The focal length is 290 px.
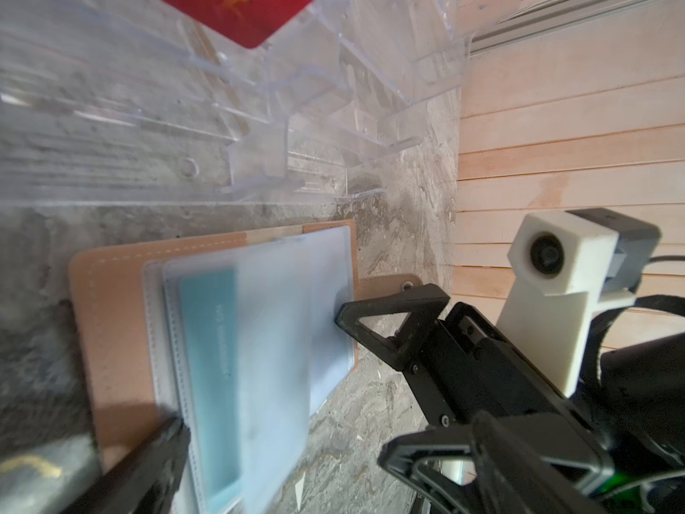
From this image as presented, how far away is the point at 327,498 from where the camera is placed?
197 mm

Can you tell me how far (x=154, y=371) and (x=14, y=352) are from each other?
3.2 centimetres

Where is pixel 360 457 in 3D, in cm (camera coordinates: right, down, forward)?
(1.4, 15.9, 24.1)

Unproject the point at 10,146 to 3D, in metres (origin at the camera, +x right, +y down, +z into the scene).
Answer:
(-0.076, -0.024, 0.062)

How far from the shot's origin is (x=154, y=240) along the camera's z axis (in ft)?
0.296

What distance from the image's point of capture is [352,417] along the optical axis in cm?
22.5

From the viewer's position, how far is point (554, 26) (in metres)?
0.564

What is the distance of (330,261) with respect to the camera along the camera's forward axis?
0.173 metres

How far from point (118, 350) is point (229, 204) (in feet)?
0.201

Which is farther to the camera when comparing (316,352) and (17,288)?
(316,352)

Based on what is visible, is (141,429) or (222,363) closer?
(141,429)

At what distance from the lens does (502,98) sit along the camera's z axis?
617mm

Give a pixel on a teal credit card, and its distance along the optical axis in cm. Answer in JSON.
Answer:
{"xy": [209, 347], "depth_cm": 10.3}

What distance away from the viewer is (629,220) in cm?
13.5

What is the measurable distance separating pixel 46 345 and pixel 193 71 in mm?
90

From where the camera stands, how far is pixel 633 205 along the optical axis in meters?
0.548

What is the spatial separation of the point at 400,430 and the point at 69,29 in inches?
15.22

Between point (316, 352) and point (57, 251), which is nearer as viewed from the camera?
point (57, 251)
